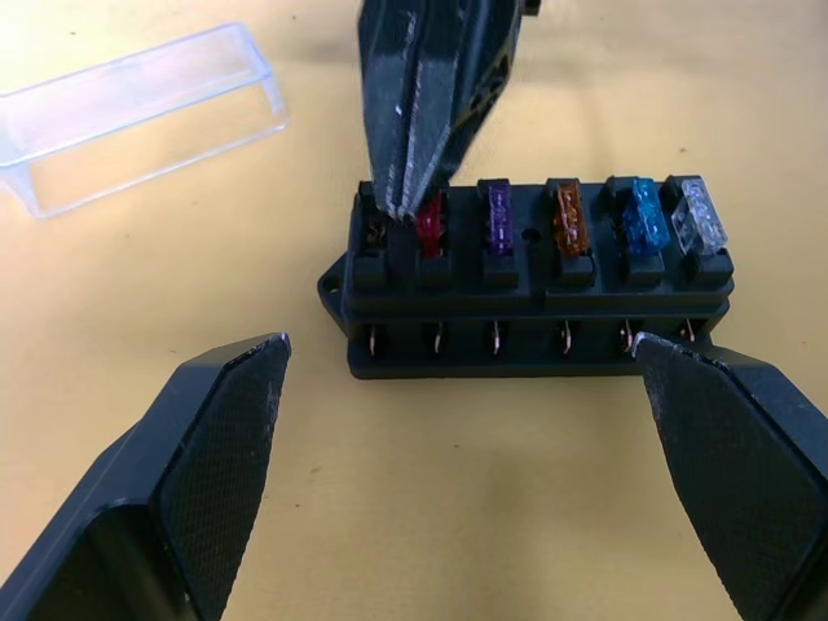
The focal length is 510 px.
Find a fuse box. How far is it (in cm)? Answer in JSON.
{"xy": [510, 281], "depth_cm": 12.0}
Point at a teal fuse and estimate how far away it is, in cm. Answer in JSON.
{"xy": [644, 225], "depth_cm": 11.9}
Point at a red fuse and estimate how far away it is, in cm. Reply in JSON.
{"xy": [571, 223], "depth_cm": 12.2}
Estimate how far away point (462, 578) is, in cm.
11.0
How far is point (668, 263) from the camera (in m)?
0.125
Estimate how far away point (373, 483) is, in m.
0.121
